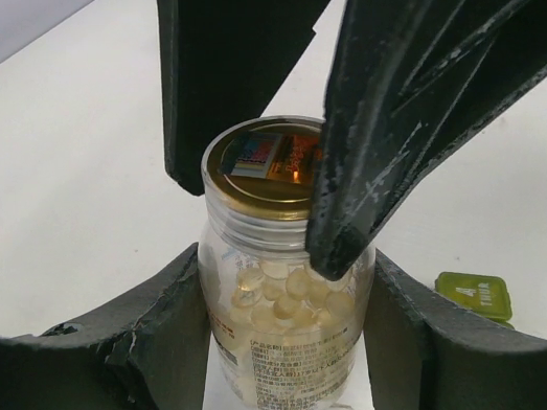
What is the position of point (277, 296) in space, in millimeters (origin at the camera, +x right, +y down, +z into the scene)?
(1, 22, 100)

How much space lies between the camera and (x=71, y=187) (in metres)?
0.346

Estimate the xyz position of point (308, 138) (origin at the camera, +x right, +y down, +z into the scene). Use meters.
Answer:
(0.008, -0.016, 0.100)

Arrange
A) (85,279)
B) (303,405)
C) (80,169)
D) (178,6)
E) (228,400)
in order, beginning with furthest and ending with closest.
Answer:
(80,169) > (85,279) > (228,400) > (303,405) > (178,6)

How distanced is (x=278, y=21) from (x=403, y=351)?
0.085 m

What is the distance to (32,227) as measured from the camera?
321 mm

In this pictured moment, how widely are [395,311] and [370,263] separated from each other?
26mm

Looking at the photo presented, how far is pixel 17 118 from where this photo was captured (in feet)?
1.344

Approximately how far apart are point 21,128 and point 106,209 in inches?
5.99

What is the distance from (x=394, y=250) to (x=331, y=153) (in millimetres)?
238

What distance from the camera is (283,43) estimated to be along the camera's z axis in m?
0.109

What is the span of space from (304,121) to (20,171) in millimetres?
342

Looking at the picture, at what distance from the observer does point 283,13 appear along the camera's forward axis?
4.12 inches

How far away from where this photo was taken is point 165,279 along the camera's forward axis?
108 mm

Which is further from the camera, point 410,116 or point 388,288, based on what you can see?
point 388,288

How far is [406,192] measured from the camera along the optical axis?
3.30 inches

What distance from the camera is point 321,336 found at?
106mm

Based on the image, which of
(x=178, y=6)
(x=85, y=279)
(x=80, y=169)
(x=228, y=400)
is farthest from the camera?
(x=80, y=169)

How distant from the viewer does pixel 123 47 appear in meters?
0.484

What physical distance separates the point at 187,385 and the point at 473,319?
7.2 cm

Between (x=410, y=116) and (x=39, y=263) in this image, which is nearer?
(x=410, y=116)

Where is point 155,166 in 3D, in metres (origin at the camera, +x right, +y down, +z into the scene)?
(-0.101, -0.033, 0.356)

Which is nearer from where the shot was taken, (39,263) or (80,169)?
(39,263)
